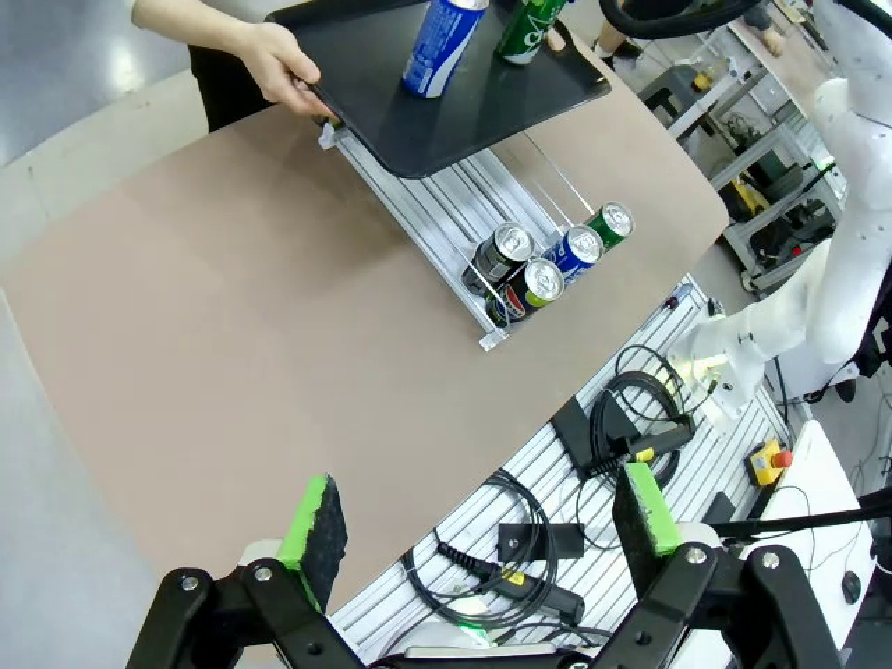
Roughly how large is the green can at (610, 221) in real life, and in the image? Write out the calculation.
Actual span ≈ 4.8 cm
Edges: (601, 208), (623, 239)
Span in pixels = √((623 − 601)² + (239 − 208)²) = 38 px
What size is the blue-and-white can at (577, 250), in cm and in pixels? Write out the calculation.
Actual span ≈ 6.2 cm
Edges: (558, 267), (596, 234)
Span in pixels = √((596 − 558)² + (267 − 234)²) = 50 px
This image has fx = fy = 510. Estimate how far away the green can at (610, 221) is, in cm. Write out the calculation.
Distance = focal length × actual span ÷ span in pixels = 510 × 4.8 ÷ 38 = 64.4 cm
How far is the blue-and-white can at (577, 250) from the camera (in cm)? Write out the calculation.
Distance = focal length × actual span ÷ span in pixels = 510 × 6.2 ÷ 50 = 63.2 cm
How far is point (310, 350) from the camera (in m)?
0.58
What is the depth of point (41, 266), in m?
0.49
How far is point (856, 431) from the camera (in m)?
2.33
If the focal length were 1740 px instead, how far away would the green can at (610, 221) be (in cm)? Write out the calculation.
Distance = focal length × actual span ÷ span in pixels = 1740 × 4.8 ÷ 38 = 219.8 cm
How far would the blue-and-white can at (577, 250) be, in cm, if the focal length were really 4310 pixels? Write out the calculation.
Distance = focal length × actual span ÷ span in pixels = 4310 × 6.2 ÷ 50 = 534.4 cm
